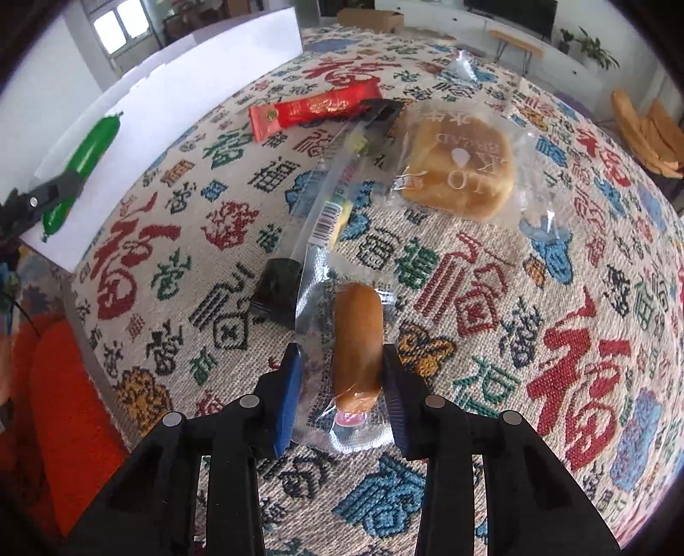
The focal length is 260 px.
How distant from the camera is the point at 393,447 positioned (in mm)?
119

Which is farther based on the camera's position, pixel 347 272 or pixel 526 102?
pixel 526 102

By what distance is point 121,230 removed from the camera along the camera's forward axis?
205 millimetres

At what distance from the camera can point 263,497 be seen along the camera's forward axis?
111 mm

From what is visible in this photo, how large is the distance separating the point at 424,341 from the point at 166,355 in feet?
0.558

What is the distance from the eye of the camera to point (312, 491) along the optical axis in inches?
4.42

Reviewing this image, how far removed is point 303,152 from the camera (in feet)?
0.691

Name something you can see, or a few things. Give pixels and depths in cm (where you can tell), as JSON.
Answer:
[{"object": "red packet", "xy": [317, 110], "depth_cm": 21.0}, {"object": "little orange sausage", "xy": [358, 343], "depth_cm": 10.8}, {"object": "wrapped bread", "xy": [460, 165], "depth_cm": 13.1}, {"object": "long clear packet", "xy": [338, 193]}]

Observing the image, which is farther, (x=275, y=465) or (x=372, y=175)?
(x=372, y=175)

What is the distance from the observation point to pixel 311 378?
136 millimetres

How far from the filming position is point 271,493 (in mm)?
112

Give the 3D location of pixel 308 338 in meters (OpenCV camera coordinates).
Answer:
(-0.017, 0.030, 0.144)

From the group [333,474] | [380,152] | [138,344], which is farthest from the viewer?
[380,152]

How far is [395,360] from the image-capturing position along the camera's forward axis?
0.336 ft

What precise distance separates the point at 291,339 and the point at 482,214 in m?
0.146

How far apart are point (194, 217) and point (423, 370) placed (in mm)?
206

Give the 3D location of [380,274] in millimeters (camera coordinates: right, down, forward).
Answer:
(25, -5, 158)

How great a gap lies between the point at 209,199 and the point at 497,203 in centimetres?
22.2
